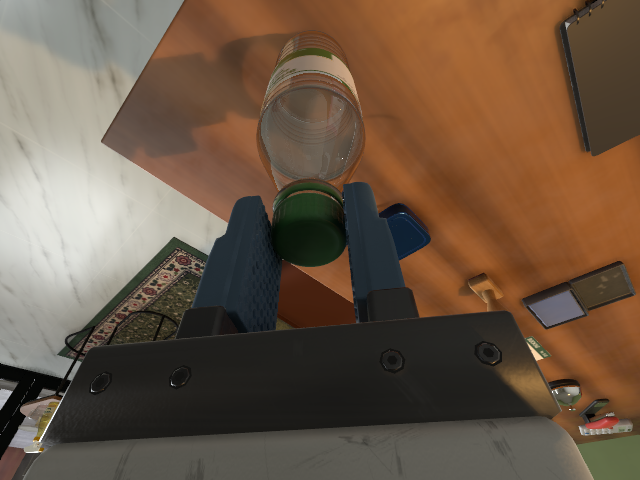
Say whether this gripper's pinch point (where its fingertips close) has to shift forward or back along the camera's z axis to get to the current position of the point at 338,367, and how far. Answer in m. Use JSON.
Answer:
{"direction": "back", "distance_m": 0.070}

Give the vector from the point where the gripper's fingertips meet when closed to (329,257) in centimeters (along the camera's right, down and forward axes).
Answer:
(0.8, 1.3, -0.2)

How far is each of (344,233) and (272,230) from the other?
0.028m

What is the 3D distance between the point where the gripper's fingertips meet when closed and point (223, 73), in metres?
0.221

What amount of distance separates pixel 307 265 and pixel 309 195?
31 millimetres

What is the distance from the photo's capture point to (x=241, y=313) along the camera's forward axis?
86 mm

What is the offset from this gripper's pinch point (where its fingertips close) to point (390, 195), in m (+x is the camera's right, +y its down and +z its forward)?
(0.090, -0.048, 0.245)

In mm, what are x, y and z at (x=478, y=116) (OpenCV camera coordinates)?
(157, -123, 309)

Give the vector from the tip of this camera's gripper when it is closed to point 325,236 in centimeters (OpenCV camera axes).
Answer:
(0.7, 0.5, -1.0)

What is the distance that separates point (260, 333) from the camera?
0.069 m

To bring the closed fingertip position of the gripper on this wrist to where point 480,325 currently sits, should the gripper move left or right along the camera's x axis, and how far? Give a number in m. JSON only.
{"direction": "right", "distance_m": 0.037}

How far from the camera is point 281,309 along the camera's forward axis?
3.509ft

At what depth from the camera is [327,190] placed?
0.126 metres

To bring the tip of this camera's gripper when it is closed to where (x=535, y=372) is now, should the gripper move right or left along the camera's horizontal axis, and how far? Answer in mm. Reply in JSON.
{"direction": "right", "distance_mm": 42}

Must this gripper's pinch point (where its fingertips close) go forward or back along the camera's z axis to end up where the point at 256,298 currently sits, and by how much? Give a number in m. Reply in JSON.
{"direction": "back", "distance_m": 0.033}

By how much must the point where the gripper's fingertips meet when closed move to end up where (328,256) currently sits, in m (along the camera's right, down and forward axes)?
(0.008, 0.013, -0.002)

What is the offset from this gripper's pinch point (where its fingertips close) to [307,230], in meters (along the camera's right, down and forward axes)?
(0.000, 0.003, -0.013)

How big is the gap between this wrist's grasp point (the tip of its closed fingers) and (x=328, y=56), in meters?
0.134

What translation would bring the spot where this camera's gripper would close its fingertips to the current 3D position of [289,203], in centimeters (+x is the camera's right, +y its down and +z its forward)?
(-0.7, -0.8, -1.1)

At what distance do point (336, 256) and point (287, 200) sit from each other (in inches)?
1.19
